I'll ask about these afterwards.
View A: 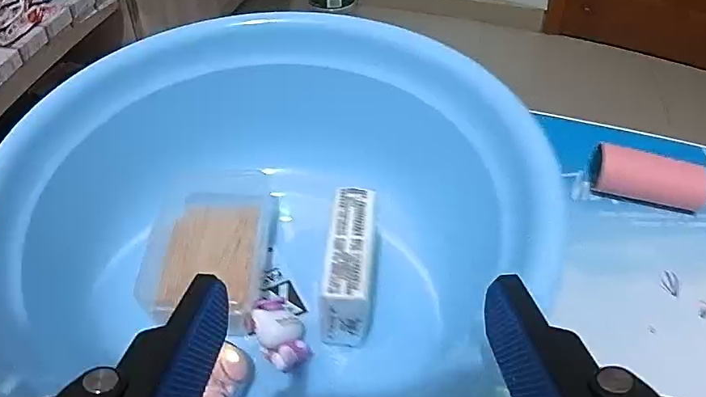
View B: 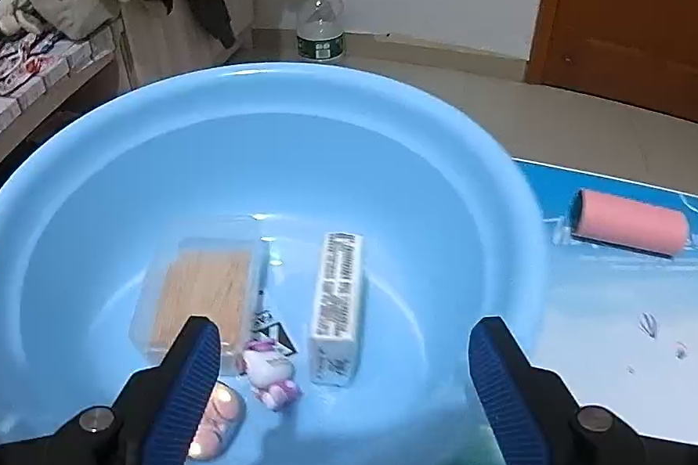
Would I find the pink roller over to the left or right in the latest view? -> right
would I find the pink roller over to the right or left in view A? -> right
